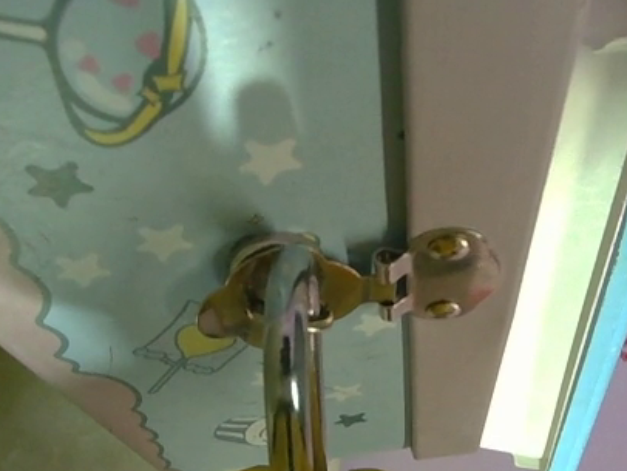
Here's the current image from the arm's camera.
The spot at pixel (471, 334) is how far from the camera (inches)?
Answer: 3.5
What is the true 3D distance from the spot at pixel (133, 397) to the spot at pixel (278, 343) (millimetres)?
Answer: 47
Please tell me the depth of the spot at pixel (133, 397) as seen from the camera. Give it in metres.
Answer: 0.101
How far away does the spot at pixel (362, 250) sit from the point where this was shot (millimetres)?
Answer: 73
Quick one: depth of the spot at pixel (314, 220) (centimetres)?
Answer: 7.0
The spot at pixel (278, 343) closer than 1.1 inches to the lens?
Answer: No.
